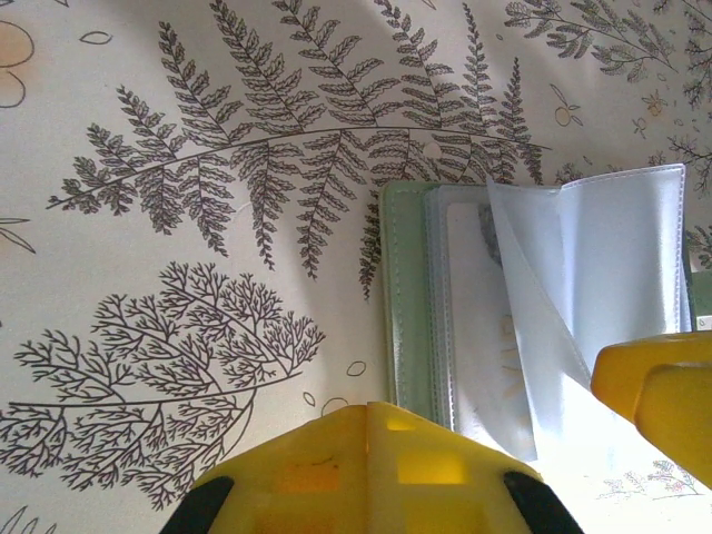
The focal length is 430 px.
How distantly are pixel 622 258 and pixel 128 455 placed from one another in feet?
0.512

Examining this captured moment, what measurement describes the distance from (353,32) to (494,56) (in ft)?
0.190

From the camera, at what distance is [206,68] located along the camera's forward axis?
115 millimetres

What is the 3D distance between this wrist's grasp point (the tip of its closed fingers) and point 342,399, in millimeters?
34

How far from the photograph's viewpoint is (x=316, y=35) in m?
0.129

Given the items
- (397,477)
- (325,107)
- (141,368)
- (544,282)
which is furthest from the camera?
(544,282)

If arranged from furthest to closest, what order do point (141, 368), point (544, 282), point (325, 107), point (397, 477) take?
point (544, 282) → point (325, 107) → point (141, 368) → point (397, 477)

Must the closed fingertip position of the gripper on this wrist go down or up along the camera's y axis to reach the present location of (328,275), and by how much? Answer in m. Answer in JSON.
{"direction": "up", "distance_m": 0.032}

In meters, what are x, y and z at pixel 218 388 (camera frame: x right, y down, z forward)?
(-0.037, 0.031, 0.112)

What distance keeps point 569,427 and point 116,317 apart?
14.7cm

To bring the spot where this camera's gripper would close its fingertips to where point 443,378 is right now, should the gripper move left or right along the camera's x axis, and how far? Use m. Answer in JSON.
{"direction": "right", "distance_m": 0.024}

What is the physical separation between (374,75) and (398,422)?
0.106 meters

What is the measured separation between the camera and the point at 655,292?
0.141m

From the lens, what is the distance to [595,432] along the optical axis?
154mm

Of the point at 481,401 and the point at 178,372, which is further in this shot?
the point at 481,401

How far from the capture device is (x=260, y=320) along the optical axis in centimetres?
11.8

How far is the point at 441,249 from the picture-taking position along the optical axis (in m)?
0.138

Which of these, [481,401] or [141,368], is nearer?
[141,368]

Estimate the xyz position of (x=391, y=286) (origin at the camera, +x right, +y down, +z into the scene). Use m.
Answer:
(0.010, 0.006, 0.135)

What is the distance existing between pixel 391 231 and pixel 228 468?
86 mm

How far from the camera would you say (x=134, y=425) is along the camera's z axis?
0.103 meters

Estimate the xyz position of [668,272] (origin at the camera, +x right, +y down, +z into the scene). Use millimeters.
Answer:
(100, 1, 139)

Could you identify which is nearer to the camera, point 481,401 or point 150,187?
point 150,187

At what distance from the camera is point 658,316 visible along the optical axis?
142mm

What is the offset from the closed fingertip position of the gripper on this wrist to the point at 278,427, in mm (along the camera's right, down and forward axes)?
(-24, 9, 24)

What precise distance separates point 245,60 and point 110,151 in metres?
0.044

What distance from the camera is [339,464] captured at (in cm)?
6.8
